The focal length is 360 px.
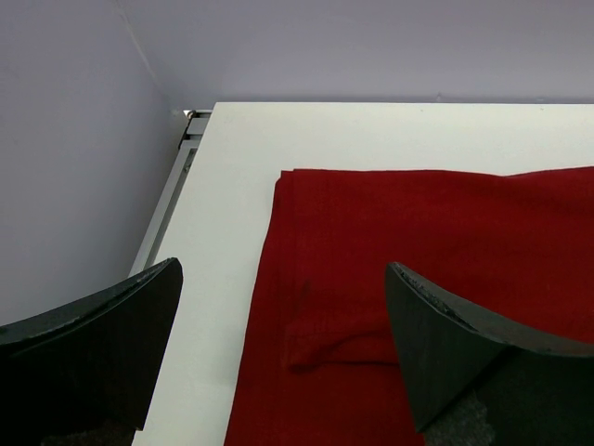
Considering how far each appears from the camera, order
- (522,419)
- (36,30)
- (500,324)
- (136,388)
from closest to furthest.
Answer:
(522,419)
(500,324)
(136,388)
(36,30)

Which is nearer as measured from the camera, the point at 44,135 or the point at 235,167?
the point at 44,135

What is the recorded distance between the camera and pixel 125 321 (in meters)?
0.102

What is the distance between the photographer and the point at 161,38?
305 mm

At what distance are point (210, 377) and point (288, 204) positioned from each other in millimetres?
128

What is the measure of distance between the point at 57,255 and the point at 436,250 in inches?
10.08

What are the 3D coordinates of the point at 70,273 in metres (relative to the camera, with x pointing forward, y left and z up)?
(0.257, 0.161, -0.034)

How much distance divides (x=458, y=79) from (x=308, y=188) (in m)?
0.152

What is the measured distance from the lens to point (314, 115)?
32.0 centimetres

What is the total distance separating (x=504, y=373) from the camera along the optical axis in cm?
6.4

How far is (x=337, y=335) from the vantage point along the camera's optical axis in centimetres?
20.5

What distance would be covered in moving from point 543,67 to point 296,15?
18.9cm

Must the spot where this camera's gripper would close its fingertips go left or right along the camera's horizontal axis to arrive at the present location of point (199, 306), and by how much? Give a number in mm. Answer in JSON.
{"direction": "left", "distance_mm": 60}

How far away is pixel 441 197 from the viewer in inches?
10.01

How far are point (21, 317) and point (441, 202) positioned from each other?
284 millimetres

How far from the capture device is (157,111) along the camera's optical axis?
342 millimetres

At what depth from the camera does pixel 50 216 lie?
241 mm

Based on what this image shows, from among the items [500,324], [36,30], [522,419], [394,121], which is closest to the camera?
[522,419]

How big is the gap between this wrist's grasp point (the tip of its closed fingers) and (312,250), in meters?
0.101

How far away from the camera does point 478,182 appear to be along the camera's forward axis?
25.2 centimetres

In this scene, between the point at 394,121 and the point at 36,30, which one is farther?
the point at 394,121

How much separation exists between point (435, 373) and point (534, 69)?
0.276 m

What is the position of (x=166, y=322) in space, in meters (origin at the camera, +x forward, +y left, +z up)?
(0.133, 0.047, -0.036)

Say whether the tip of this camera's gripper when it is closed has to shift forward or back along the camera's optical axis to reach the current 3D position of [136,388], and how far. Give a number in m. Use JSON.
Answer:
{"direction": "back", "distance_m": 0.040}

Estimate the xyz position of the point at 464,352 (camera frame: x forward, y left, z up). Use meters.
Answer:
(0.080, -0.037, -0.028)

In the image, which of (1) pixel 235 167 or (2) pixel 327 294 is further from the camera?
(1) pixel 235 167

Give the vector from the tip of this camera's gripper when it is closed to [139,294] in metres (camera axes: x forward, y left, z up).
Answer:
(-0.039, 0.042, -0.003)
